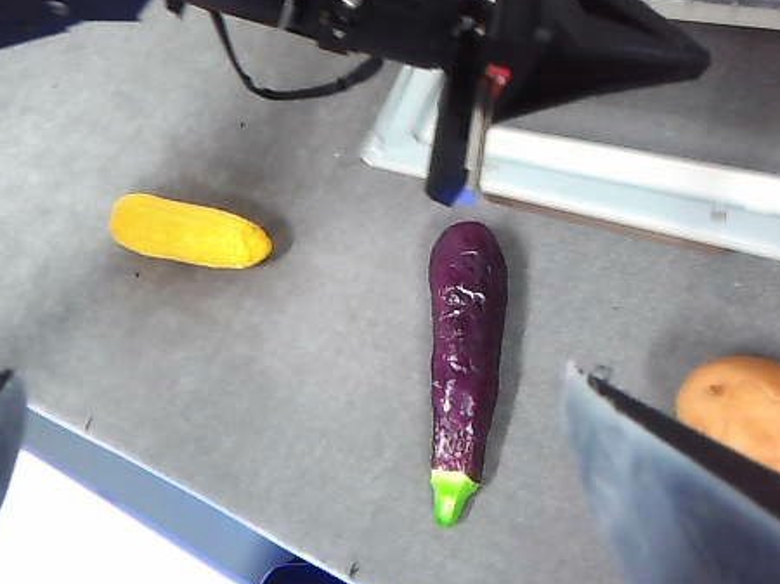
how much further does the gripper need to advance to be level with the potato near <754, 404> 7.0 in.
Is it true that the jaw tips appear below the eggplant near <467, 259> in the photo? Yes.
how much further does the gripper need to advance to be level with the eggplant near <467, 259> 11.6 in.
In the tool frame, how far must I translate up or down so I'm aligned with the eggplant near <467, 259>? Shift 3.9 in down.
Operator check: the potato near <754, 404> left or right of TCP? right
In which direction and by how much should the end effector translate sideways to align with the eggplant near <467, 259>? Roughly 3.7 in right for the eggplant near <467, 259>.
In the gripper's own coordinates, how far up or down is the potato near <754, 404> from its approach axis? It's 4.7 in down in the gripper's frame.
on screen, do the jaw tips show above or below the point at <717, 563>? In the picture, the jaw tips are above the point at <717, 563>.
